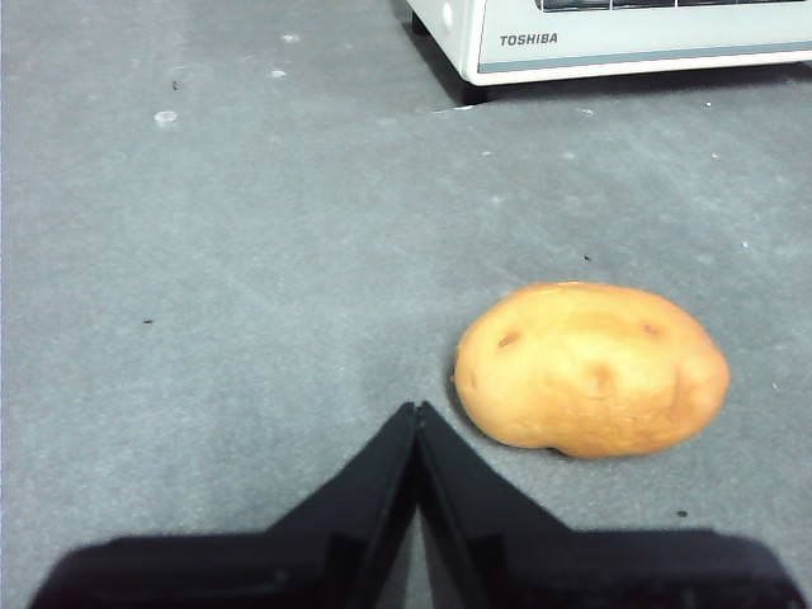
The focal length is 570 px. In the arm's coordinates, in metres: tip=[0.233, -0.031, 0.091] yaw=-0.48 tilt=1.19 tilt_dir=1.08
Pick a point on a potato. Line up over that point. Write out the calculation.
Potato: pixel (590, 368)
Where the gripper would land: (408, 606)
Error right in the picture ≈ 0.057 m
Error up in the picture ≈ 0.055 m
Picture right, in the arm's axes = (cos(yaw), sin(yaw)) = (cos(-0.48), sin(-0.48)) = (0.887, -0.462)
Picture up, in the arm's axes = (-sin(yaw), cos(yaw)) = (0.462, 0.887)
Move = error right · picture right + error up · picture up = 0.057 · (0.887, -0.462) + 0.055 · (0.462, 0.887) = (0.076, 0.022) m
New position = tip + move = (0.233, -0.031) + (0.076, 0.022) = (0.309, -0.009) m
Distance to move = √(0.076² + 0.022²) = 0.079 m
Lined up before the move (within 0.02 m)? 0.079 ≥ 0.02, so no
